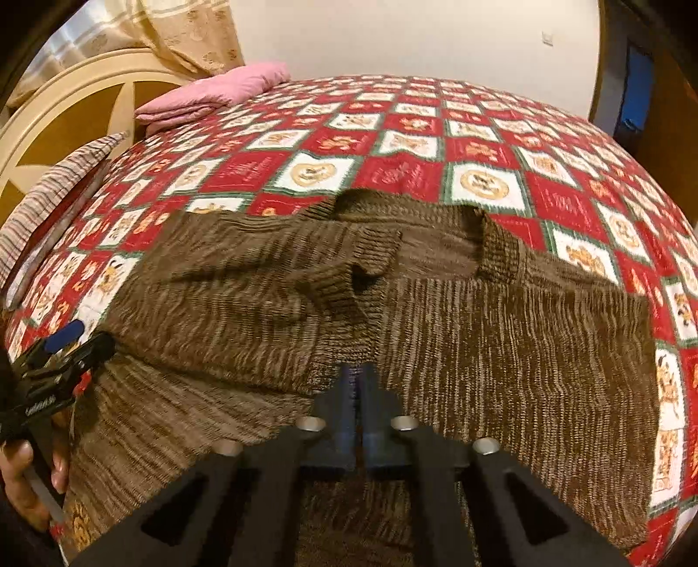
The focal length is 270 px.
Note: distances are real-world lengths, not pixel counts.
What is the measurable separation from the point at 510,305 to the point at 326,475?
13.4cm

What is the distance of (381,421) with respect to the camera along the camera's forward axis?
0.270 ft

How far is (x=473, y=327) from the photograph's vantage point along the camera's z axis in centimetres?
13.6

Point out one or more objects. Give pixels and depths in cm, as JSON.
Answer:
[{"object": "brown knit sweater", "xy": [501, 331], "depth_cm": 13.1}]

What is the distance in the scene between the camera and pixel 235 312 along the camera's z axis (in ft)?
0.535

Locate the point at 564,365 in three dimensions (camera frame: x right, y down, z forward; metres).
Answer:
(0.118, 0.036, 0.111)

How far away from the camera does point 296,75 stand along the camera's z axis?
123.3 cm

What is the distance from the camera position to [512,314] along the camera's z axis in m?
0.136

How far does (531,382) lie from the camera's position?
110mm

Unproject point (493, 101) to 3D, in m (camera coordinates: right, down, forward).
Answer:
(0.399, -0.558, 0.519)

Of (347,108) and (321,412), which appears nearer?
(321,412)

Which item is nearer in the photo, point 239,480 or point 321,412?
point 239,480

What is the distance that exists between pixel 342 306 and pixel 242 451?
0.100m

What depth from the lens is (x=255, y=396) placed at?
135 mm

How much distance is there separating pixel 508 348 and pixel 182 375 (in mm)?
196

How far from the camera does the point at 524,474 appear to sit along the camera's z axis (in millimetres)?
49

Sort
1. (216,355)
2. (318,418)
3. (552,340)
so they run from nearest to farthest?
(318,418) < (552,340) < (216,355)

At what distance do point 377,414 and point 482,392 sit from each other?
6.1cm
